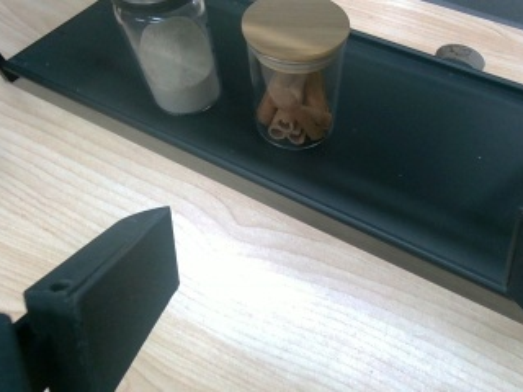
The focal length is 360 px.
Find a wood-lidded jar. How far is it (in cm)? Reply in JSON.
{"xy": [295, 30], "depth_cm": 21.0}
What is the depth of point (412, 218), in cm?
24.5
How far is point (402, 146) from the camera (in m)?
0.277
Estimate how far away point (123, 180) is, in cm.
26.5
